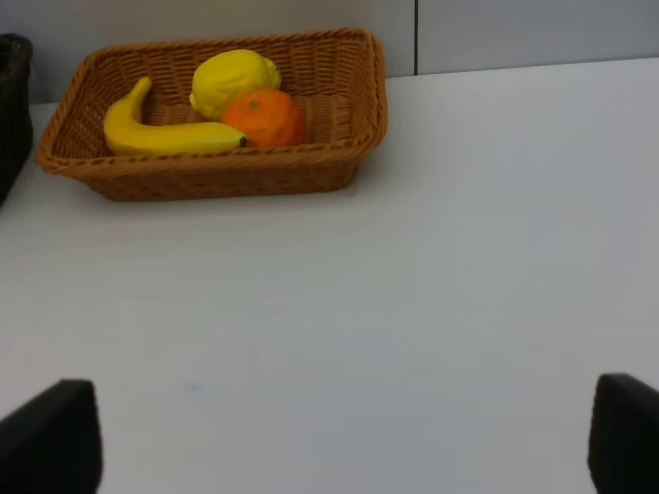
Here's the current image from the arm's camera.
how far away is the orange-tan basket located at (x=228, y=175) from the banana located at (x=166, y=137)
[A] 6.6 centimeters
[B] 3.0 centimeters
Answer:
A
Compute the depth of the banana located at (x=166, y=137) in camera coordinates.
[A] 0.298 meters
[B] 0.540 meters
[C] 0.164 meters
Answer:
B
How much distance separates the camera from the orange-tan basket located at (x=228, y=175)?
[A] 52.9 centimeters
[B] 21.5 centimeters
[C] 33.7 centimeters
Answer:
A
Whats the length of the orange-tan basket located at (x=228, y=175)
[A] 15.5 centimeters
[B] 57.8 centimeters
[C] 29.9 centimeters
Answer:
C
